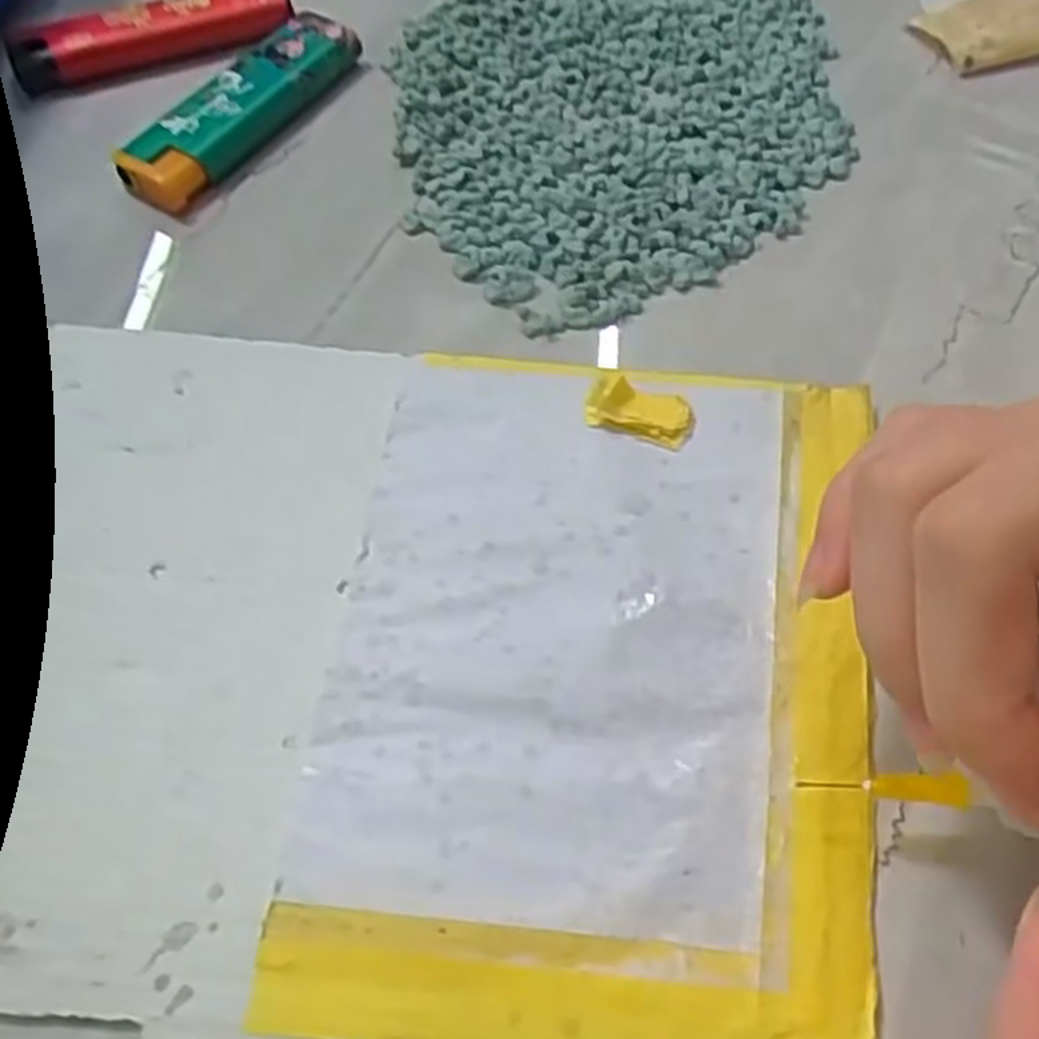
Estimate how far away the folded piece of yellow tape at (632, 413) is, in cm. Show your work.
Edge pixels: (587, 393), (694, 422)
True span ~ 2.5 cm
Span in the image = sqrt((694 - 587)**2 + (422 - 393)**2) = 111 px
Focal length ~ 1040 px
Distance = focal length * true span / span in the image = 1040 * 2.5 / 111 = 23.4 cm
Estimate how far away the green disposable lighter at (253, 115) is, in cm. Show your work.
Edge pixels: (133, 195), (345, 25)
True span ~ 7.6 cm
Span in the image = sqrt((345 - 133)**2 + (195 - 25)**2) = 272 px
Distance = focal length * true span / span in the image = 1040 * 7.6 / 272 = 29.1 cm
